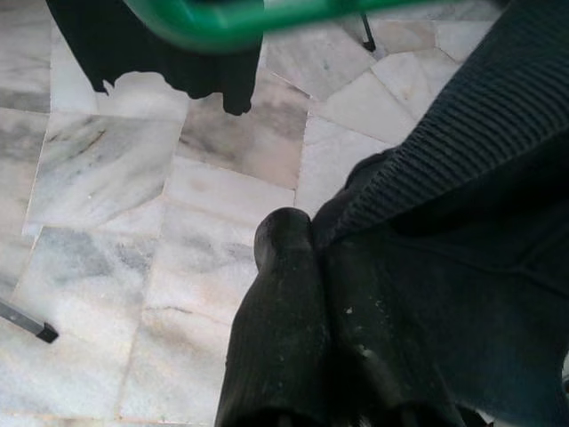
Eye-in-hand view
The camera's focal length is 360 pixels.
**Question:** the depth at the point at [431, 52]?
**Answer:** About 102.4 cm.

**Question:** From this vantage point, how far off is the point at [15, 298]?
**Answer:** I'd say 70.7 cm.

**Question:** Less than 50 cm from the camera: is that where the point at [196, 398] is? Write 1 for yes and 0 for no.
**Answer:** 0

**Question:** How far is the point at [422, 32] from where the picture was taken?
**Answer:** 105.6 cm or so.

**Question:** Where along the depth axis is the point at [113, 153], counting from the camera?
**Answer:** That's 84.6 cm.

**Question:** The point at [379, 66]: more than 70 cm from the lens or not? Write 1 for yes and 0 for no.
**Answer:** 1

